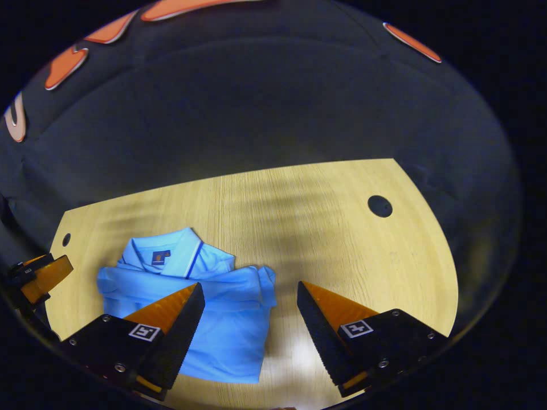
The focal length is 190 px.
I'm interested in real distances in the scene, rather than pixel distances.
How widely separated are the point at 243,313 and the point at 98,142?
38.9 centimetres

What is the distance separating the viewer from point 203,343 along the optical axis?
15.3 cm

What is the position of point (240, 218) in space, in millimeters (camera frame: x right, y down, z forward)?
(-55, 25, 296)

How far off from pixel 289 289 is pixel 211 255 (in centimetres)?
12.5

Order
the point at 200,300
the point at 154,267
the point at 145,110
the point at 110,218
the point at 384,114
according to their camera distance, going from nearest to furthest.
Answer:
the point at 200,300
the point at 145,110
the point at 154,267
the point at 384,114
the point at 110,218

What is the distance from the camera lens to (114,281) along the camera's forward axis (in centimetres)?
20.1

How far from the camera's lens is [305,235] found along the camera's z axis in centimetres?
26.8

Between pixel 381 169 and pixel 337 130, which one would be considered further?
pixel 381 169

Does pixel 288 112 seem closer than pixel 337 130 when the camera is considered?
Yes

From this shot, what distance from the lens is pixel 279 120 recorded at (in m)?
0.264

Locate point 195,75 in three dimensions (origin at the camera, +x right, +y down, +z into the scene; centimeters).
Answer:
(-8.9, -19.1, 16.1)

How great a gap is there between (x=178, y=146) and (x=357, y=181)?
13.31 inches

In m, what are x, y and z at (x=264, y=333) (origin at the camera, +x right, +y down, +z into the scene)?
(-0.004, 0.180, 0.174)

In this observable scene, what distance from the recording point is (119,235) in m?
0.279

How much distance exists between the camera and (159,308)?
8.4 centimetres

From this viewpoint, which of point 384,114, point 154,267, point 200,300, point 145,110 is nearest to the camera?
point 200,300

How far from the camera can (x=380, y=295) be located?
193 mm

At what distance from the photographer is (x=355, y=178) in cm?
34.2

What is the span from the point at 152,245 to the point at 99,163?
0.225 m

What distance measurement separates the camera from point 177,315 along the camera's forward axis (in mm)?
81

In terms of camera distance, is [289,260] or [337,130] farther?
[337,130]

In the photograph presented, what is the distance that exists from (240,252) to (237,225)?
53 millimetres

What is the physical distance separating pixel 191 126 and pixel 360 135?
312 millimetres
